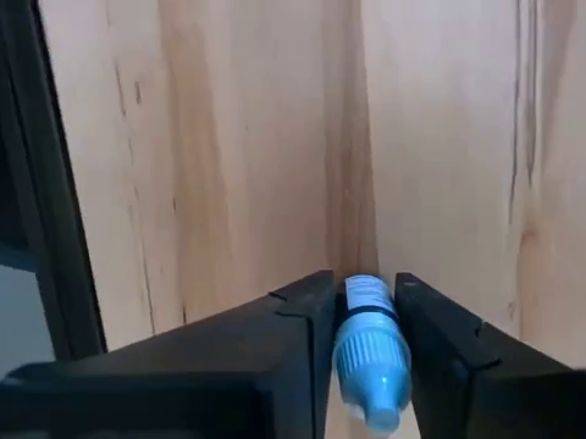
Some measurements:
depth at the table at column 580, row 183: 9.2 centimetres
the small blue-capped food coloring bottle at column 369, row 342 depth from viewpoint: 7.9 centimetres
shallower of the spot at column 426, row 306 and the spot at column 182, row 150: the spot at column 426, row 306
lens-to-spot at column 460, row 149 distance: 9.8 centimetres
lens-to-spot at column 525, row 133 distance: 9.4 centimetres
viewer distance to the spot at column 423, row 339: 7.6 centimetres
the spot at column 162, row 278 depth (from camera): 12.9 centimetres
